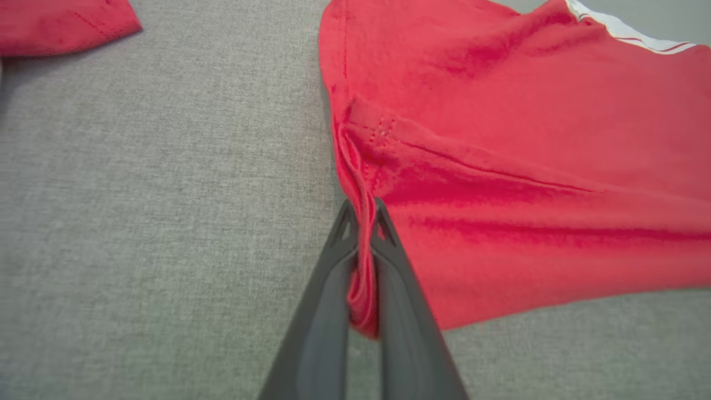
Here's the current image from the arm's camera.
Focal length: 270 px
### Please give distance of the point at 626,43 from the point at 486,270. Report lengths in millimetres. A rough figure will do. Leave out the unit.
250

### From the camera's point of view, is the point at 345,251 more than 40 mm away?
yes

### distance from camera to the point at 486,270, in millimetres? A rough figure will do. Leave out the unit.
114

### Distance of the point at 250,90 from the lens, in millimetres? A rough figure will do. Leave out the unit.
142

